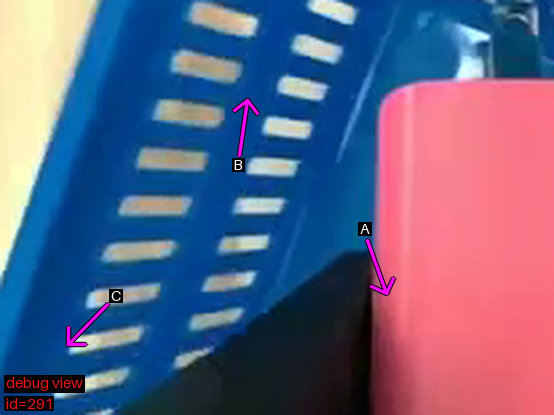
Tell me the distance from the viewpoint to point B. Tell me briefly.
Close to 13.3 cm.
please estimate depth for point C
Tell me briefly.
Maybe 12.6 cm.
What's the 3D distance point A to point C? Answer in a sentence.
I get 5.3 cm.
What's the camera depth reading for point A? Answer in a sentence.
It's about 9.1 cm away.
